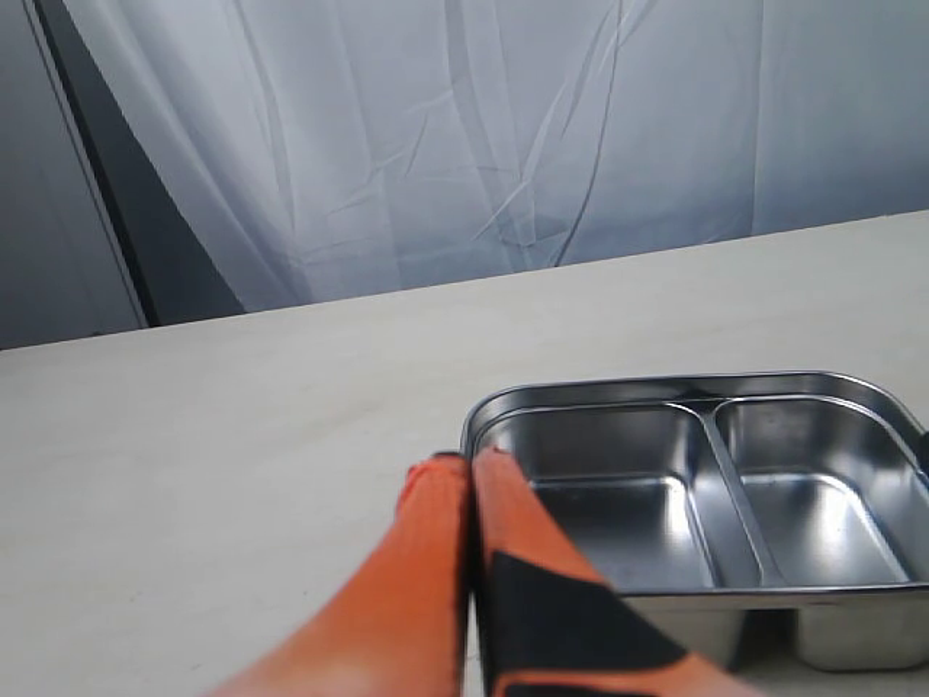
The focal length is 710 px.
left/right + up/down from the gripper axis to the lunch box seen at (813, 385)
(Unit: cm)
right: 19.0cm; down: 10.2cm

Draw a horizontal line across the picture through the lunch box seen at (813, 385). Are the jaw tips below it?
yes

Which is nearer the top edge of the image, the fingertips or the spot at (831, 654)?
the fingertips

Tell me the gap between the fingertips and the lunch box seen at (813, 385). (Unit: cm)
approx. 33.4cm

